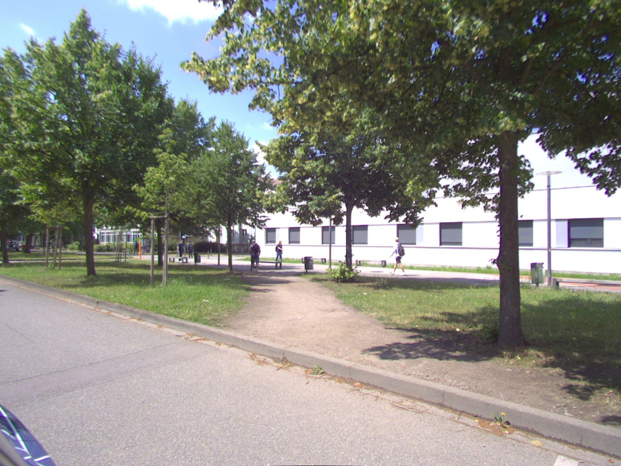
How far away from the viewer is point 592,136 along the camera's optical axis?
5.77 metres

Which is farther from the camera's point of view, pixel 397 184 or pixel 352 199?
pixel 352 199

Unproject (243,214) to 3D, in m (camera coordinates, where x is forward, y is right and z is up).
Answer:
(18.04, -3.12, 0.84)

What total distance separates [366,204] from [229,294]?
7.42 meters

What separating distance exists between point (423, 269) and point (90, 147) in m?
18.4

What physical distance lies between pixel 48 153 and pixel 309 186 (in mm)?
8516

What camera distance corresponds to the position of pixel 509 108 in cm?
303

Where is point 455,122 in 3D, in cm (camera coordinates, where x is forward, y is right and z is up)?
(366, 139, 102)

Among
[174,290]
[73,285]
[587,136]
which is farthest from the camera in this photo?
[73,285]

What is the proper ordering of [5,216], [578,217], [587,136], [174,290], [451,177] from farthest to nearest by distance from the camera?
1. [5,216]
2. [578,217]
3. [174,290]
4. [451,177]
5. [587,136]

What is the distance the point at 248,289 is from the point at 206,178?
741 centimetres

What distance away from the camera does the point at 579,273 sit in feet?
59.8

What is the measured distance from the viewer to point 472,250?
23.6m

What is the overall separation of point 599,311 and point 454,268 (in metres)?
14.8

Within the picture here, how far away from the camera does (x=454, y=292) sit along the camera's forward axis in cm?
1100

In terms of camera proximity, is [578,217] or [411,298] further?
[578,217]

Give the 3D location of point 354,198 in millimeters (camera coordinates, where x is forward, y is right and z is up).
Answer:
(12177, 1383, 1061)

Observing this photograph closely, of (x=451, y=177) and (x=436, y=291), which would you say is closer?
(x=451, y=177)

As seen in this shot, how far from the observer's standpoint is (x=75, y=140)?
1205cm

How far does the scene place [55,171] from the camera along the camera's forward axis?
1292 centimetres

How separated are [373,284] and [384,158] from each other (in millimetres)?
4084

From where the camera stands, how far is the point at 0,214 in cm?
2070

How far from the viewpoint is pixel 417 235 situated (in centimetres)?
2619
